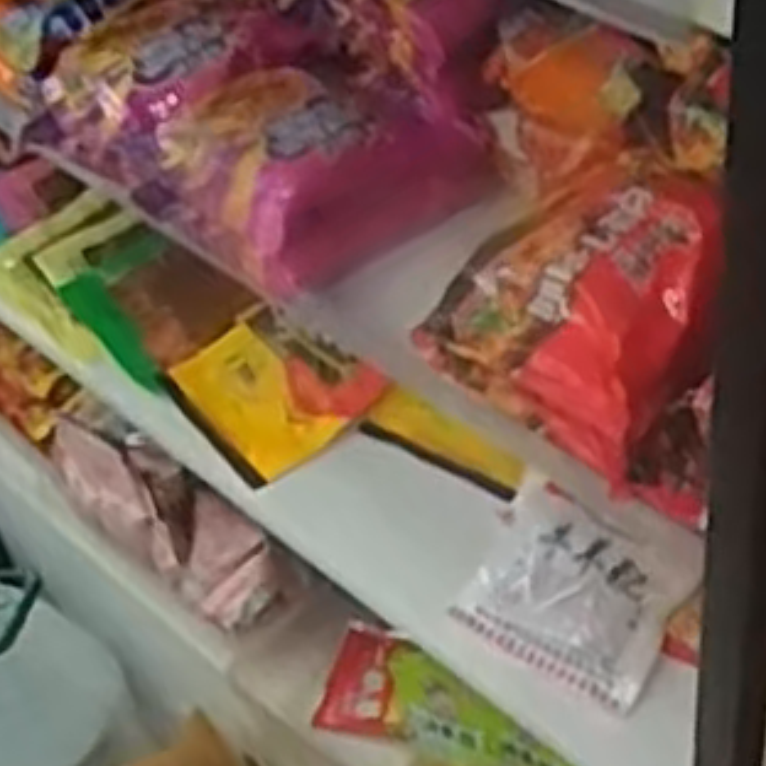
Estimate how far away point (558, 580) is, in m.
1.077
